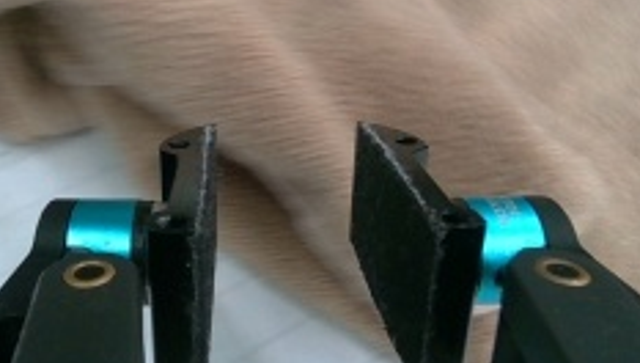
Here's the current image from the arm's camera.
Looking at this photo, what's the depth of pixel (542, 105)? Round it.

23 centimeters.

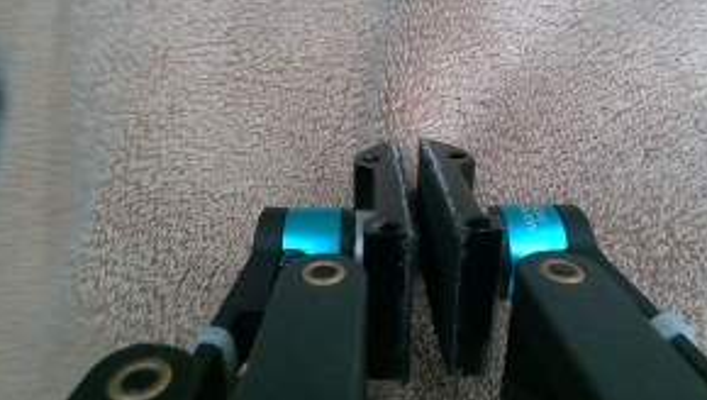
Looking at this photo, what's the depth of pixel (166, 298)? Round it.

11 centimeters.

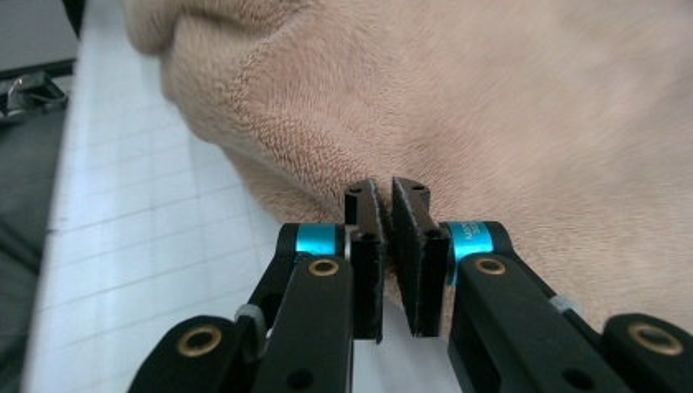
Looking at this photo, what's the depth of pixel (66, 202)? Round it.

18 centimeters.

